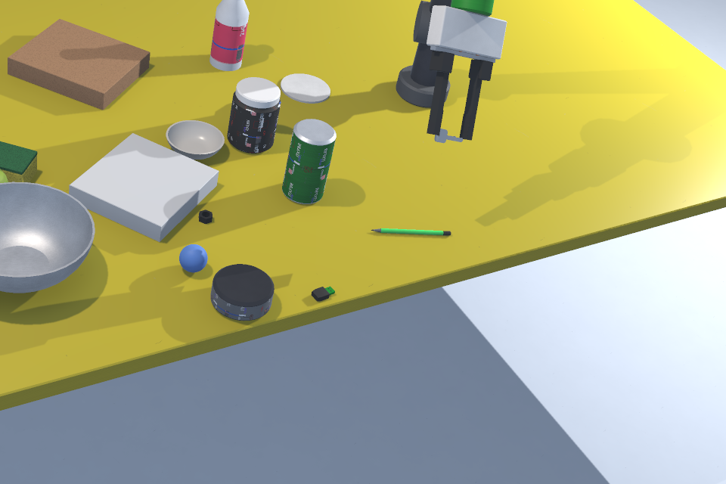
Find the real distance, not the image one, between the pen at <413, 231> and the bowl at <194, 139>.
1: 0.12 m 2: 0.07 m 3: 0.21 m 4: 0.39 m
4
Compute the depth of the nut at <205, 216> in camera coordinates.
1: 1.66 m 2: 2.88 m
1
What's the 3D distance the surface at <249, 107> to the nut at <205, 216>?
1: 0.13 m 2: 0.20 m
2
